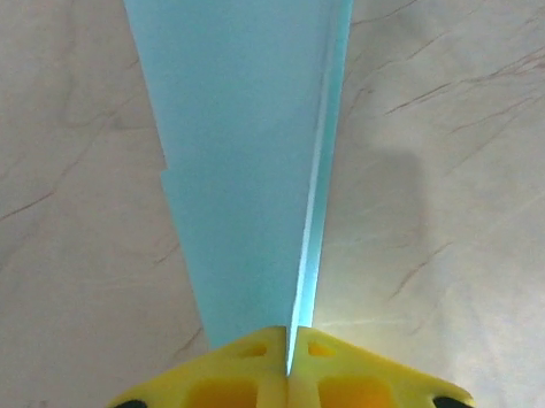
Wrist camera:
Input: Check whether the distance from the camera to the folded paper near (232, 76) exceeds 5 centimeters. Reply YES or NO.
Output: YES
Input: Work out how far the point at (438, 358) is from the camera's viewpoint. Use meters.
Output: Roughly 0.103 meters.
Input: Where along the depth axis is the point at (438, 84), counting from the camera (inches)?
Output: Somewhere near 4.2 inches.
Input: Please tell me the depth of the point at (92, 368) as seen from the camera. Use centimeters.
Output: 10.7 centimeters.
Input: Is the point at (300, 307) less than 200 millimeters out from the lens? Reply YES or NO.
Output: YES
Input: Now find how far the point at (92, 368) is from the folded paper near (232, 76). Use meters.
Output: approx 0.077 meters
